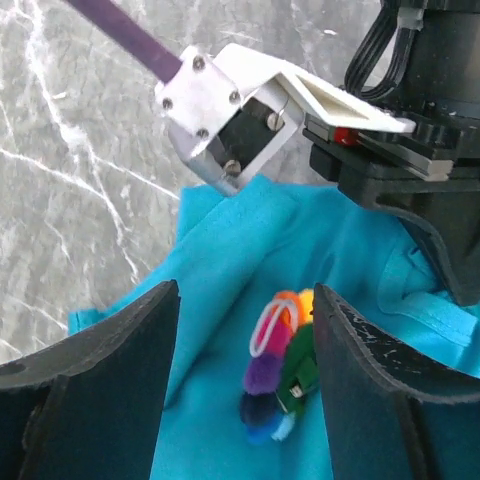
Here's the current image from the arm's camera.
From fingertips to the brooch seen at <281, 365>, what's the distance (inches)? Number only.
2
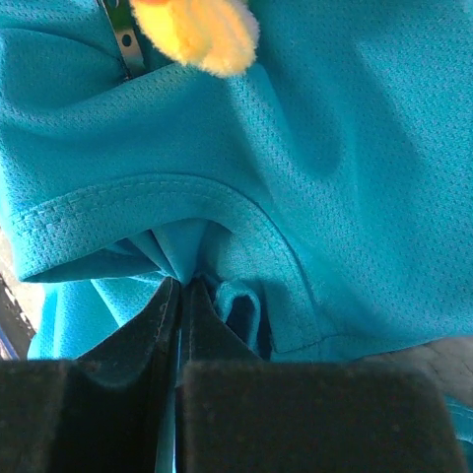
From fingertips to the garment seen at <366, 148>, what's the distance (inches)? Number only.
3
